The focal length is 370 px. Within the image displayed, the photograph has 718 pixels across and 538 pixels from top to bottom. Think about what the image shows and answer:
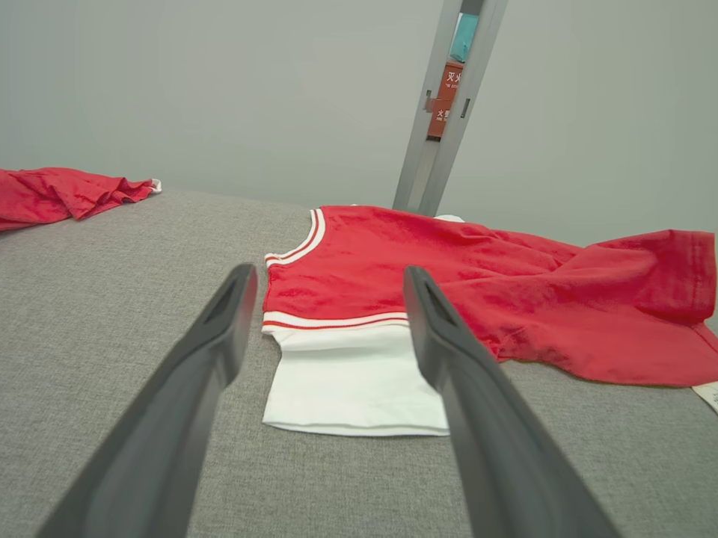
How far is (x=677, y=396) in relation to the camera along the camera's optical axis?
29.7cm

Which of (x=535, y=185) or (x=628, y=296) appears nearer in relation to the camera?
(x=628, y=296)

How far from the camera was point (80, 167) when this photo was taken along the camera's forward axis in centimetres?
68.2

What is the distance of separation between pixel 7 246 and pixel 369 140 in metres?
0.595

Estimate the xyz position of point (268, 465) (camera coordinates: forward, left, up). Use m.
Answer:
(0.189, 0.048, -0.104)

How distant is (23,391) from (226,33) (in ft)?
2.068

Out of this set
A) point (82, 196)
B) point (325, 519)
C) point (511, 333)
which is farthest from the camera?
point (82, 196)

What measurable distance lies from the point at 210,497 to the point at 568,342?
266 millimetres

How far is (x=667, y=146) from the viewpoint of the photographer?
0.775 metres

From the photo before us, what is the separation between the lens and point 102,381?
20.1 cm

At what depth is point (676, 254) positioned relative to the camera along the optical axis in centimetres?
38.4

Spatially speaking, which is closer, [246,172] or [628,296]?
[628,296]

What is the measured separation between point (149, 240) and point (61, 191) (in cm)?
10.8

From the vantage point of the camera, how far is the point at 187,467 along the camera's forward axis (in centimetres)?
6.1

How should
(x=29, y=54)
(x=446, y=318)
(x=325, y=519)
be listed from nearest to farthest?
1. (x=446, y=318)
2. (x=325, y=519)
3. (x=29, y=54)

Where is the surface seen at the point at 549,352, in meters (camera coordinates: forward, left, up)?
(0.284, -0.139, -0.061)

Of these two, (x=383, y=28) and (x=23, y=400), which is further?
(x=383, y=28)

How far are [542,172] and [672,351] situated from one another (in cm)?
53.5

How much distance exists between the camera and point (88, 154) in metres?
0.672

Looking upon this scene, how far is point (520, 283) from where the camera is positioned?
0.303 meters

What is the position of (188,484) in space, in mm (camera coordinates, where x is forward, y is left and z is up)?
(62, 30, -39)

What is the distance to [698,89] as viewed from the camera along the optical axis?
2.349 feet
